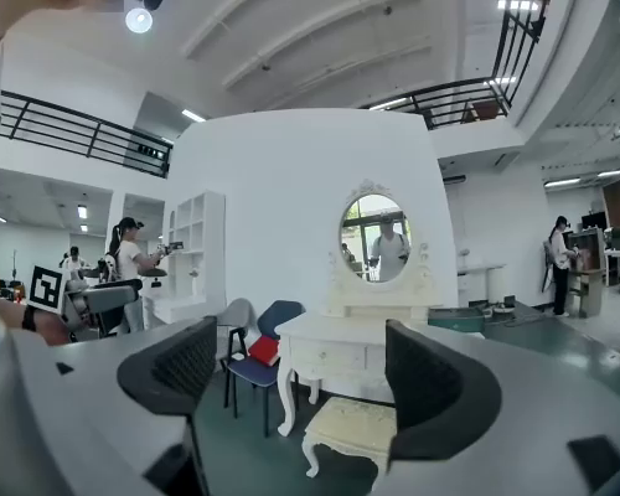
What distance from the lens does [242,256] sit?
1720 millimetres

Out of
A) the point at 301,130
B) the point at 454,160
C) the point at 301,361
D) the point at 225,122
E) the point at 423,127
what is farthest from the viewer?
the point at 454,160

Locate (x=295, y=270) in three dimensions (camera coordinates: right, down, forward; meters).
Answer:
(-0.108, 0.177, 1.432)

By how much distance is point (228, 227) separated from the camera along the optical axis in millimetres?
1834

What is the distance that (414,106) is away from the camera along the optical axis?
2.43 metres

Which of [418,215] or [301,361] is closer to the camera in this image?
[301,361]

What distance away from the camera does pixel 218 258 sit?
1787 mm

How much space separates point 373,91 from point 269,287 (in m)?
6.23

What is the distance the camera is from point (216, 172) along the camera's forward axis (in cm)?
201.0

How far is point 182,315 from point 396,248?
1753 millimetres

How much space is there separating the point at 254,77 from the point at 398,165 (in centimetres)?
532.2

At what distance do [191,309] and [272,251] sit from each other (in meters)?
0.92

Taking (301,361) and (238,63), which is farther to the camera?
(238,63)

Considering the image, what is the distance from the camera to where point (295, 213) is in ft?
4.72

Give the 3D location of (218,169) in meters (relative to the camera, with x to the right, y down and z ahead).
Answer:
(-1.106, -0.949, 1.992)

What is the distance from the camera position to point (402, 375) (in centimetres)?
7.1

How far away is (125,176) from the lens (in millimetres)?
2109

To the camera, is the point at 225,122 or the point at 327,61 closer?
the point at 225,122

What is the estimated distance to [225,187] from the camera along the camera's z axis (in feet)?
6.24

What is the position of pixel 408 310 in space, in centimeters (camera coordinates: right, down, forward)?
(57.0, 36.8, 101.4)

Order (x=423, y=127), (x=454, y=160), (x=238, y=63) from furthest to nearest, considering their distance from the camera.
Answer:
(x=238, y=63) → (x=454, y=160) → (x=423, y=127)

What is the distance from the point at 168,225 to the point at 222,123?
179.0 cm

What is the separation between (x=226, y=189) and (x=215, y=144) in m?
0.81
